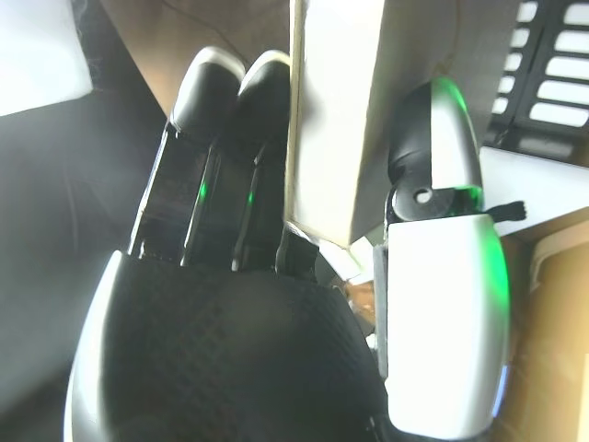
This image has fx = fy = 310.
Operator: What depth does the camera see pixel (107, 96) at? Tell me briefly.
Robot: Maybe 26.7 inches.
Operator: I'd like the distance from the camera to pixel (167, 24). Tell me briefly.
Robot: Roughly 28.0 inches.
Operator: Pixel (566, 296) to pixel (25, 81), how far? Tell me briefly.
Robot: About 47.7 inches, straight-line.
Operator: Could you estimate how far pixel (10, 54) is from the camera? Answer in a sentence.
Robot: The depth is 18.6 inches.
